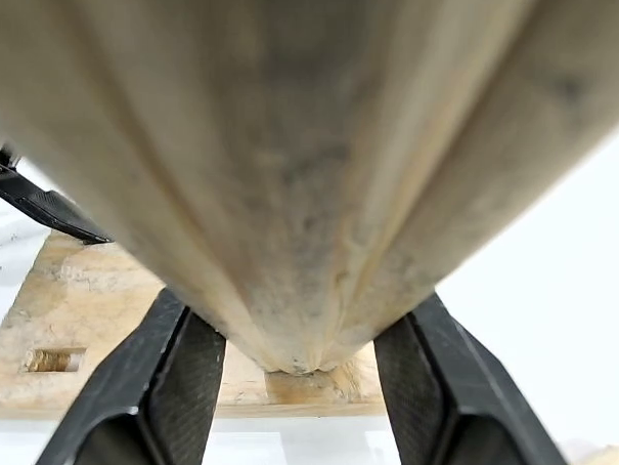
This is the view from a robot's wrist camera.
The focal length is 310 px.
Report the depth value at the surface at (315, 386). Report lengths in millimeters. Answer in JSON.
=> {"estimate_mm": 106}
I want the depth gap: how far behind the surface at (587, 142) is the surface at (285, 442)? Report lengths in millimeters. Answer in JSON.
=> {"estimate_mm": 74}
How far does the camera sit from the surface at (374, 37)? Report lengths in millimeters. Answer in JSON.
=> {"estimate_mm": 31}
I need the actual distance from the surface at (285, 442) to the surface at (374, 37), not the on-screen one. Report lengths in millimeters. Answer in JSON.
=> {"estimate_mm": 129}
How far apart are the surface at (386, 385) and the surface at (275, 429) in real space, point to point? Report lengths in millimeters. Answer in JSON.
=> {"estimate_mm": 66}
